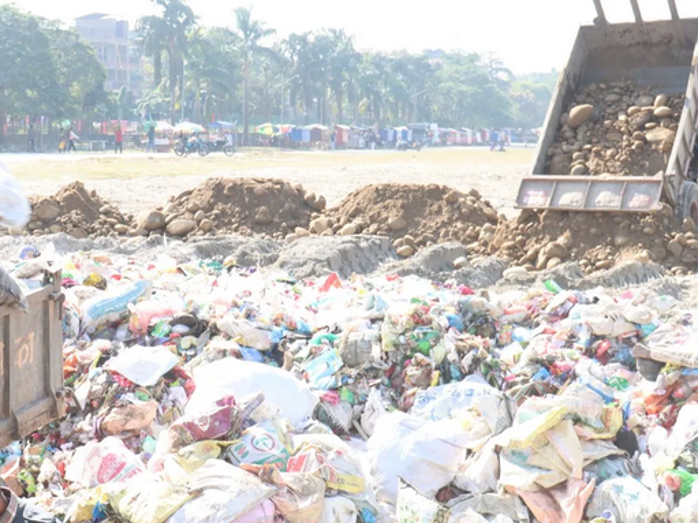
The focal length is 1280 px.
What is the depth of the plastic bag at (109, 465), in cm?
584.4
